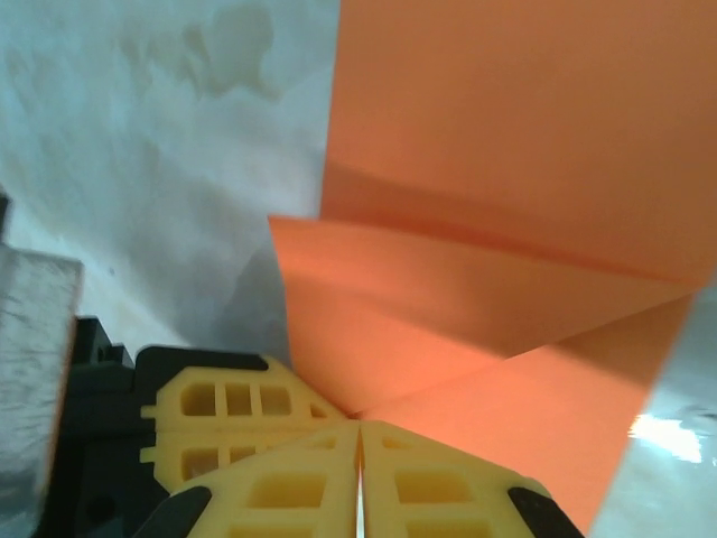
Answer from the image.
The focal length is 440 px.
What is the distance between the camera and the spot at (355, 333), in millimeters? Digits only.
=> 138
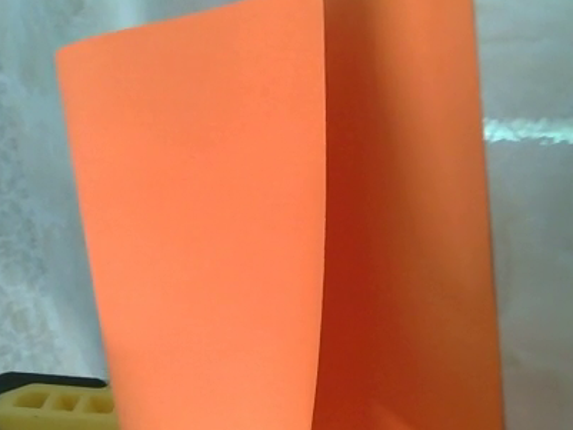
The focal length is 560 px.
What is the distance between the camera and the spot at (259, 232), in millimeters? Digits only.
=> 122
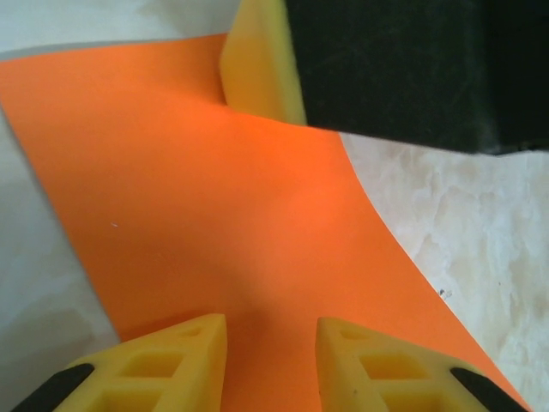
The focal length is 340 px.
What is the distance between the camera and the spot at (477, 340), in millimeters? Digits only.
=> 173
